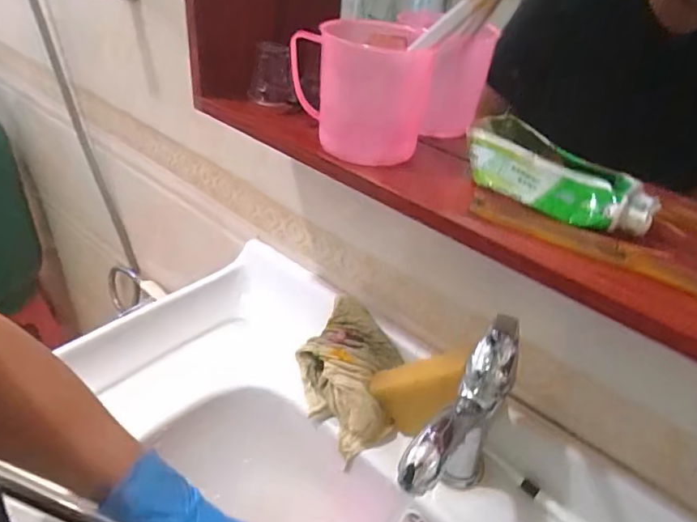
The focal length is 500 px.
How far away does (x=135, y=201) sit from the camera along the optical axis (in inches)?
39.05

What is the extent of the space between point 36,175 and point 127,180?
1.679ft

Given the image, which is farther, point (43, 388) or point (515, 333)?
point (515, 333)

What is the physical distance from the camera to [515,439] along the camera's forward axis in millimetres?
520

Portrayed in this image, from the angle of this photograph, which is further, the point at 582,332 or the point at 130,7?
the point at 130,7

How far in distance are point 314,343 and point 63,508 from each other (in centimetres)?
28.7

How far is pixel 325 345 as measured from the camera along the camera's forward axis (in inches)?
23.54

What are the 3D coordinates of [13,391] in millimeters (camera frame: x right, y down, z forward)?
(-225, 88, 345)

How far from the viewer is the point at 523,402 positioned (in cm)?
51.9

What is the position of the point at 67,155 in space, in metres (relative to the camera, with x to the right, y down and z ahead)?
(-0.621, -0.234, 1.131)

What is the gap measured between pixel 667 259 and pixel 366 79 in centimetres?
25.7

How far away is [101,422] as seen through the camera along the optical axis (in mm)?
377

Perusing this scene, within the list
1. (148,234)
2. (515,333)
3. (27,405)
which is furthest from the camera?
(148,234)

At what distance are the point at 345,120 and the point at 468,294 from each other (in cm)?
23.9

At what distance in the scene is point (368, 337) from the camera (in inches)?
23.69

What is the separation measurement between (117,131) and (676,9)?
92.2 cm

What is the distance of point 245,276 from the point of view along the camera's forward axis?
72.2 cm

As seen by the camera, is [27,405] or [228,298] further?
[228,298]

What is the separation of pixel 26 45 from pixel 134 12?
1.592ft

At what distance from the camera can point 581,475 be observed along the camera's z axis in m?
0.490

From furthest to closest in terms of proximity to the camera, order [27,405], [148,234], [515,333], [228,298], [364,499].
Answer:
[148,234] > [228,298] > [364,499] > [515,333] > [27,405]

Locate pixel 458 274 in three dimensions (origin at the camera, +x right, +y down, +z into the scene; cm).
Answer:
(12.1, 1.5, 54.2)

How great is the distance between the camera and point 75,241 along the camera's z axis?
1.312 m
